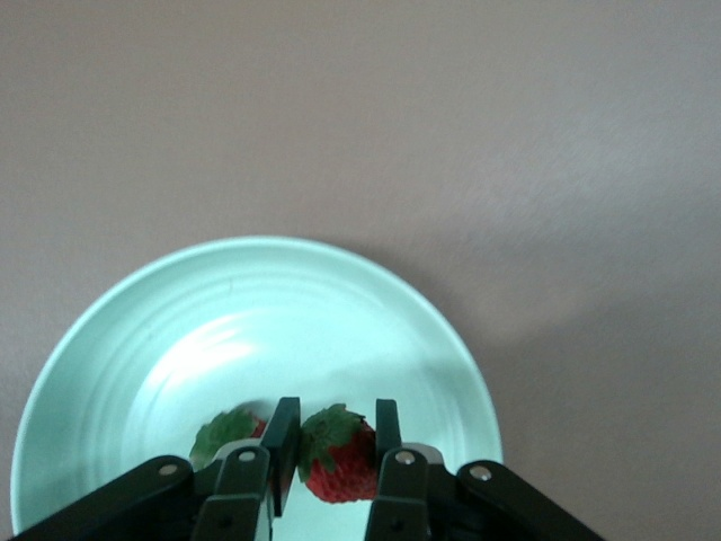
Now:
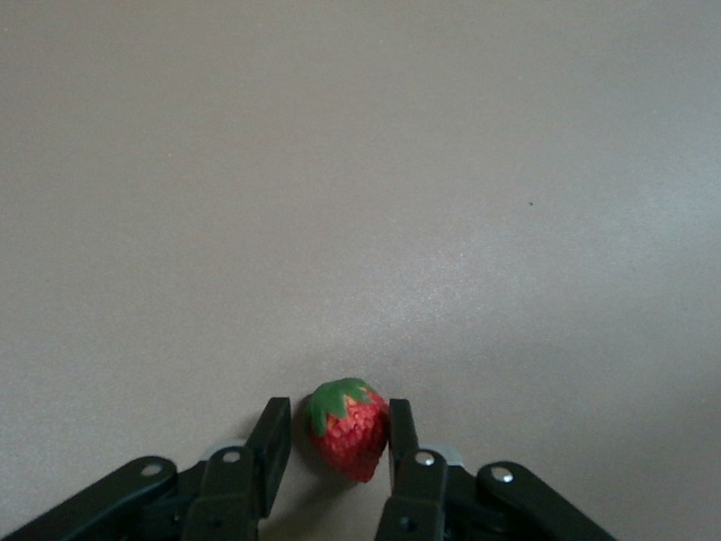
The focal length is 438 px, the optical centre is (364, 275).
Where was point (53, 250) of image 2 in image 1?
[580, 158]
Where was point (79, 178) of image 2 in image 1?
[588, 94]
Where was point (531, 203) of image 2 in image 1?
out of view
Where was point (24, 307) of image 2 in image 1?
[567, 203]
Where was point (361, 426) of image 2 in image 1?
moved
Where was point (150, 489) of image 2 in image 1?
on the gripper
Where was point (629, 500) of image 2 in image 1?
out of view
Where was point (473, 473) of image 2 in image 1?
on the gripper
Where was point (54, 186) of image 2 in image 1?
[572, 102]
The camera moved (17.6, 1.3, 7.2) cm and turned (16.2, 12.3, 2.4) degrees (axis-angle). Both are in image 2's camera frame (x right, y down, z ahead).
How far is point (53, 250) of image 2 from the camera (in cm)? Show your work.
Same point in image 1: (580, 158)
Lens distortion: small
With the camera's turn undone = (580, 158) rotated by (-16.2, -12.3, -2.4) degrees = (465, 283)
Disparity in x = 465 - 53 = 412 px
Pixels from centre = 465 - 364 = 101 px
Depth = (focal length × move right - pixels from centre × move ahead) / disparity = (438 × 17.6 - 101 × 7.2) / 412 = (7708.8 - 727.2) / 412 = 6981.6 / 412 = 16.9 cm
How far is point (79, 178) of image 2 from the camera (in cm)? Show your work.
Same point in image 1: (588, 94)
Lens distortion: small
With the camera's turn undone = (588, 94) rotated by (-16.2, -12.3, -2.4) degrees = (464, 229)
Disparity in x = 464 - 79 = 385 px
Pixels from centre = 464 - 364 = 100 px
Depth = (focal length × move right - pixels from centre × move ahead) / disparity = (438 × 17.6 - 100 × 7.2) / 385 = (7708.8 - 720) / 385 = 6988.8 / 385 = 18.2 cm
